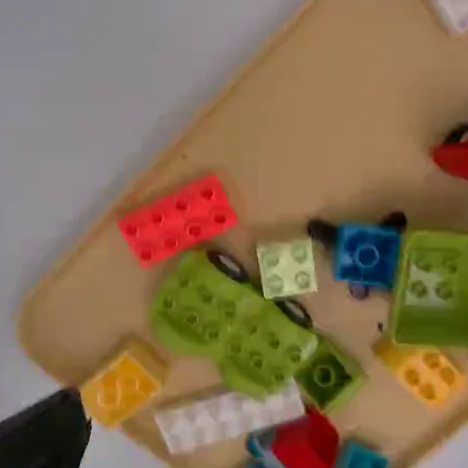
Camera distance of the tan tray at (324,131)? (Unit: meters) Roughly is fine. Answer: Looks like 0.25 meters.
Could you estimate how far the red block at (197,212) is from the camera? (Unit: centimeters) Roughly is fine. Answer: The camera is 24 centimeters from the red block at (197,212).
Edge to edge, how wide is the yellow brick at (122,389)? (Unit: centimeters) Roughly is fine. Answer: It measures about 4 centimeters.
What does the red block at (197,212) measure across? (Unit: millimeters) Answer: The red block at (197,212): about 32 millimeters.
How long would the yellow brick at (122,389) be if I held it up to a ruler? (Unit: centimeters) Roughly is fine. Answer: It's about 5 centimeters long.
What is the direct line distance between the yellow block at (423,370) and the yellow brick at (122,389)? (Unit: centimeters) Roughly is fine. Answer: About 19 centimeters, straight-line.
